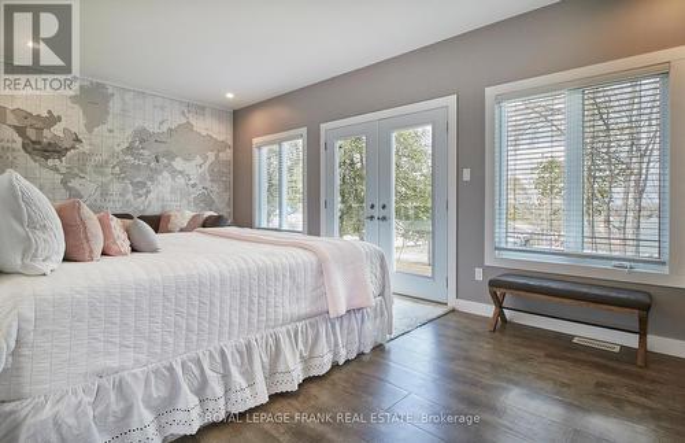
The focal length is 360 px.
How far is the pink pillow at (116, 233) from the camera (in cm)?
192.2
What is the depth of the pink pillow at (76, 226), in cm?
168.0
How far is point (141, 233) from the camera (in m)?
2.078
